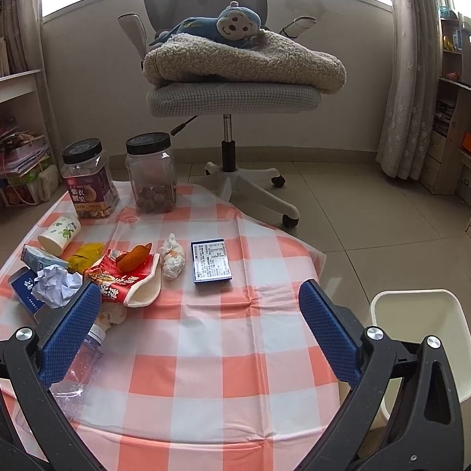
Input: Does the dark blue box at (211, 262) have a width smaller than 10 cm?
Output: yes
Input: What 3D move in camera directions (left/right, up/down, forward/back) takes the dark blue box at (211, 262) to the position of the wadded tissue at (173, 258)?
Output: 6.1 cm to the left; 0.6 cm up; 0.0 cm forward
